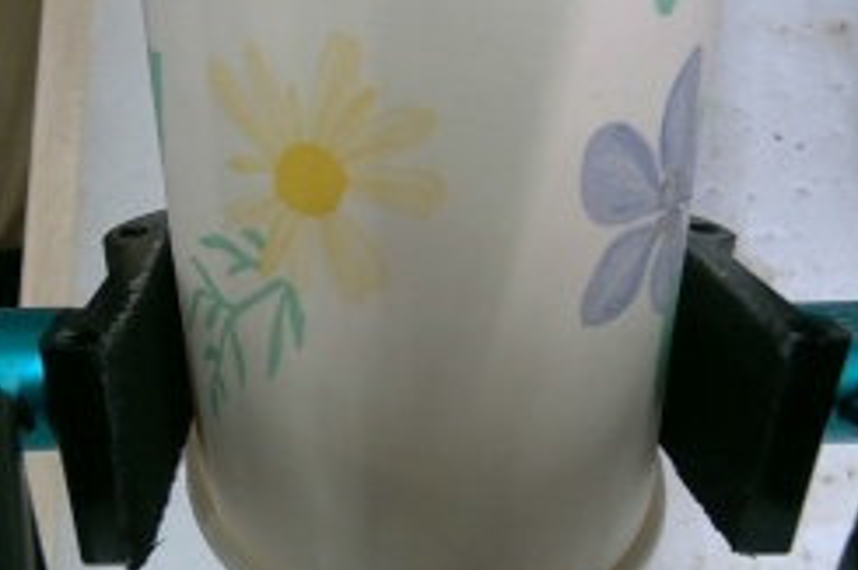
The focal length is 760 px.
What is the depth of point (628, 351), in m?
0.082
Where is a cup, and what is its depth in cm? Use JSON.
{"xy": [429, 50], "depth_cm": 6.5}
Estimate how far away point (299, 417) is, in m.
0.081
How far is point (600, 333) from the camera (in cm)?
7.8
